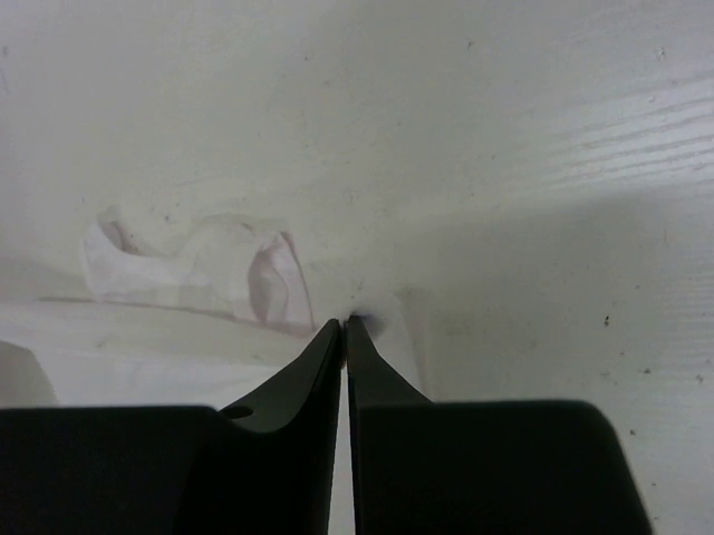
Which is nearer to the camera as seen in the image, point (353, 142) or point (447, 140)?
point (447, 140)

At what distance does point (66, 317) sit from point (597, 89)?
374 mm

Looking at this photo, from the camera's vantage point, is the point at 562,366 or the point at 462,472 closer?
the point at 462,472

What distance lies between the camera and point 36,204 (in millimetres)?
344

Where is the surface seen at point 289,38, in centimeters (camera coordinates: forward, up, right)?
(20.3, 10.9, -3.2)

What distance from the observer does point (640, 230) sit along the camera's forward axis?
0.468 ft

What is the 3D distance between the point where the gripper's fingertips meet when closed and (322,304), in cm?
6.4

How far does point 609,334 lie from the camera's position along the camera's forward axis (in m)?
0.15

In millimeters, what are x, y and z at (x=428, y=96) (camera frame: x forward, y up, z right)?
(173, 69, 28)

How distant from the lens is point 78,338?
33.1 cm

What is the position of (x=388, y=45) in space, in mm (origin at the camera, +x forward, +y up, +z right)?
(179, 93, 12)

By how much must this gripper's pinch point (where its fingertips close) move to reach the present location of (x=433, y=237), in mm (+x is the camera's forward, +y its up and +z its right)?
(30, 33, 35)

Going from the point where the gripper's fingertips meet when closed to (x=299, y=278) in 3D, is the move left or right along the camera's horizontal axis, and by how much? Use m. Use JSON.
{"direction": "left", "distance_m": 0.024}

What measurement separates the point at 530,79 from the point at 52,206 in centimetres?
34.3

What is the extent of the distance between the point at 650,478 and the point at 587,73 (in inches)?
5.52

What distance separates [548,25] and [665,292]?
0.322 ft

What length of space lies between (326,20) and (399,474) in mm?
205

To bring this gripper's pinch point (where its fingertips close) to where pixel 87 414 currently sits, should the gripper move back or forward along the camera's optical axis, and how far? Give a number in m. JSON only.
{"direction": "back", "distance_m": 0.115}

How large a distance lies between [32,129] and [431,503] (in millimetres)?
413

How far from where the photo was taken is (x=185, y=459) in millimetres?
31

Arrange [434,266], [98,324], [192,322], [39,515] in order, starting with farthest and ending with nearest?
[98,324] > [192,322] > [434,266] > [39,515]

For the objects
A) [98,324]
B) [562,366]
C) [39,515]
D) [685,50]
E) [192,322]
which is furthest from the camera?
[98,324]

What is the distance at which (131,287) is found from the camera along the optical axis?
0.952 feet

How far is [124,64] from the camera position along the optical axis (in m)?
0.27

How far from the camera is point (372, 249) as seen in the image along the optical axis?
0.19 meters

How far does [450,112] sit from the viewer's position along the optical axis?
0.17m

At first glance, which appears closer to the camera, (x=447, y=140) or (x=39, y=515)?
(x=39, y=515)
